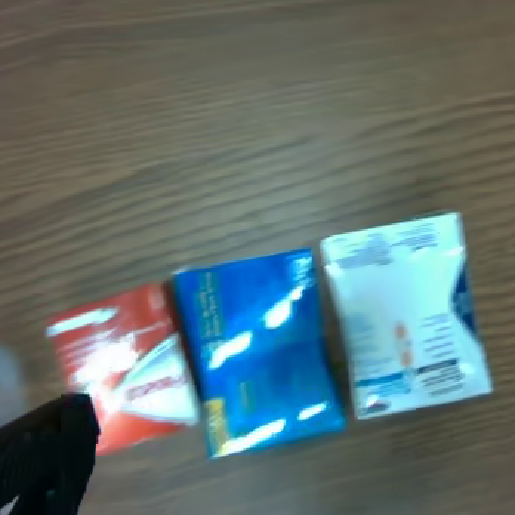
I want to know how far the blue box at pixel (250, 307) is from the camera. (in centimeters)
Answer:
28.5 cm
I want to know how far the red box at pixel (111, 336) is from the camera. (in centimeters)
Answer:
28.4 cm
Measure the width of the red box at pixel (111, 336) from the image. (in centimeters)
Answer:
6.8 cm
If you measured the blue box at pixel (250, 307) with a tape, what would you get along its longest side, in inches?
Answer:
4.4 in
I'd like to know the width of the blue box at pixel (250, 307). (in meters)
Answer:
0.077 m
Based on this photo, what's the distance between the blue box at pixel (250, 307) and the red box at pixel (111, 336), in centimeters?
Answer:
8.5 cm
